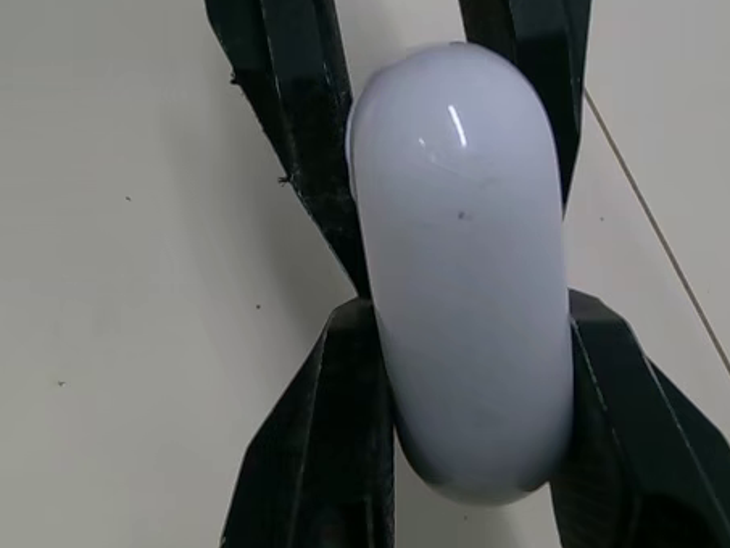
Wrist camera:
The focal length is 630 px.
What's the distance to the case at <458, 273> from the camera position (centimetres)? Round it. 6
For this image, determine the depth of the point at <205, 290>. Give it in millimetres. 181
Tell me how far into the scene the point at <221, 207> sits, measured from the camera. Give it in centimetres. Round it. 19
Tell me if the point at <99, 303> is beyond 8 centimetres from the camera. yes
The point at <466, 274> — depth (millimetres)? 62
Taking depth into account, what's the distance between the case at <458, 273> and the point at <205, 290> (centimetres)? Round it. 13
